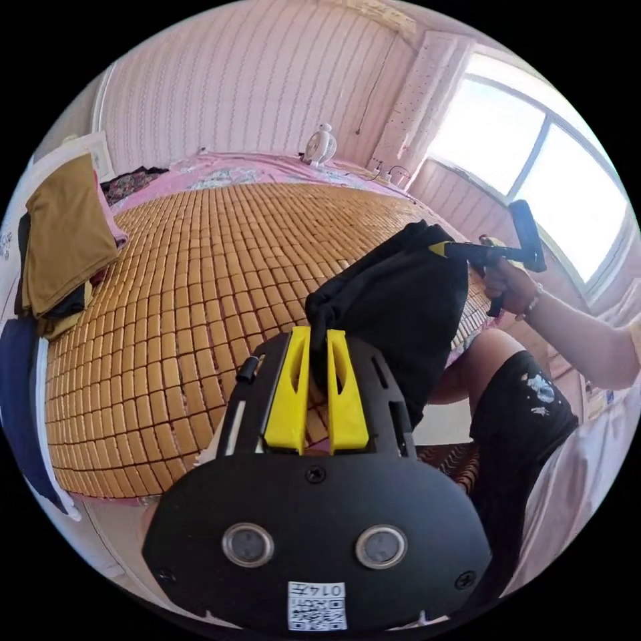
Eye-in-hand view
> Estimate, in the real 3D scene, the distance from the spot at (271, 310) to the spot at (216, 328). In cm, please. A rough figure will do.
I get 8 centimetres.
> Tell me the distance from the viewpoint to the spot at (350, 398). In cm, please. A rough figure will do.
Its depth is about 8 centimetres.
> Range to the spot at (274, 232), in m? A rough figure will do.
Around 0.38 metres.
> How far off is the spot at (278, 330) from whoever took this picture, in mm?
Depth: 247 millimetres.
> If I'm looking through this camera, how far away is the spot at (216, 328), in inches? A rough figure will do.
It's about 9 inches away.
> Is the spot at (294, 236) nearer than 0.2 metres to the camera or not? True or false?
False
